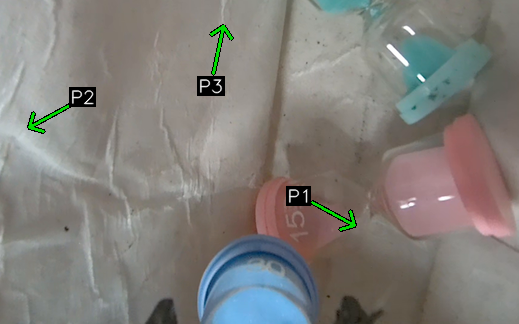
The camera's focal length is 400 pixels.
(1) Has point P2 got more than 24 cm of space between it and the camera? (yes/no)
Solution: no
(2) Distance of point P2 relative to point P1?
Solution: 15.7 cm
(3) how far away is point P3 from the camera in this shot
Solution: 17.6 cm
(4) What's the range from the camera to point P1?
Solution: 21.5 cm
